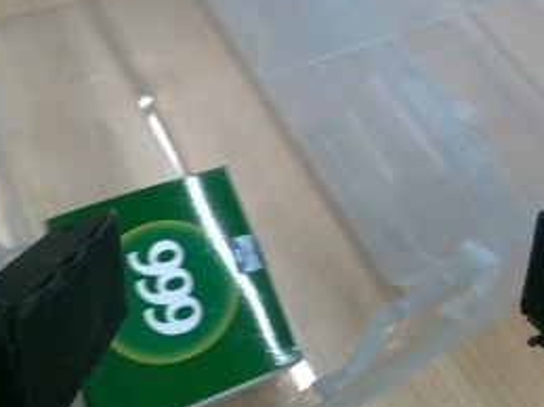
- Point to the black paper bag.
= Black paper bag not found.
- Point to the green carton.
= column 190, row 317
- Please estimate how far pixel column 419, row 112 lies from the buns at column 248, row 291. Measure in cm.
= Not in this picture.
